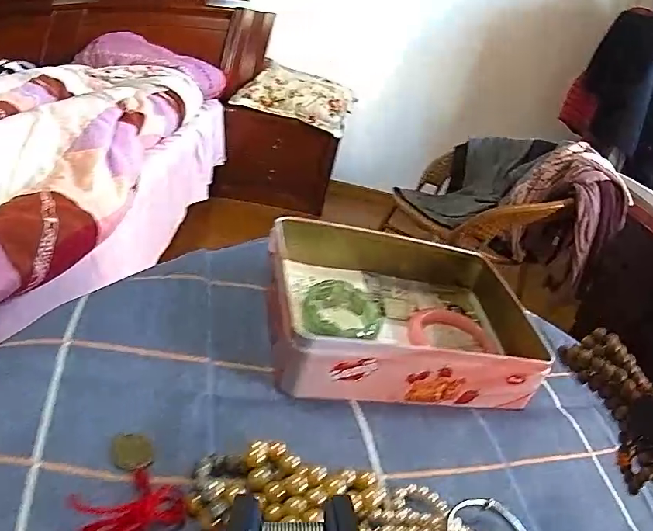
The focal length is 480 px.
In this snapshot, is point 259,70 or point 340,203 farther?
point 340,203

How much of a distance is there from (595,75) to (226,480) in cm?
241.6

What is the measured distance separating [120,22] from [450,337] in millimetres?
2283

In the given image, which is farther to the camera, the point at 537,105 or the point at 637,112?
the point at 537,105

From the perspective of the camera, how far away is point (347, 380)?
27.8cm

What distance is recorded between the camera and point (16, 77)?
1.256 meters

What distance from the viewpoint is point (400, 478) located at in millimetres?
241

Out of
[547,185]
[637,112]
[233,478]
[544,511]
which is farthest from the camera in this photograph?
[637,112]

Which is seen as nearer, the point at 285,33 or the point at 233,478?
the point at 233,478

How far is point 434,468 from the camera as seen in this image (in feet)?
0.831

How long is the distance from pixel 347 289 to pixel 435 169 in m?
1.310

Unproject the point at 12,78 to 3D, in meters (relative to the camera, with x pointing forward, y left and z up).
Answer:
(1.225, 0.968, 0.682)

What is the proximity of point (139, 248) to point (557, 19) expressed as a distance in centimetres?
248.1

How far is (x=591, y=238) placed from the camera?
3.657 feet

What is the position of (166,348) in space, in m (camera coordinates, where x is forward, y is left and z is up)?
(0.281, 0.099, -0.049)

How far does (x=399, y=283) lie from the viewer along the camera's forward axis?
16.79 inches

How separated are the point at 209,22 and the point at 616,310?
6.765ft

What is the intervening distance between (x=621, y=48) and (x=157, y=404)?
2.418 metres

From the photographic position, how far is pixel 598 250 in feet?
3.814

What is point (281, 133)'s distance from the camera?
207.8cm

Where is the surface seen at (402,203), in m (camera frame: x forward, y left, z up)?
(1.374, -0.218, 0.186)

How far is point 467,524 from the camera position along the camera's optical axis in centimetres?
22.1

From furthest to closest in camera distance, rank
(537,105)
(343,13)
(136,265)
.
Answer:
(537,105) > (343,13) > (136,265)
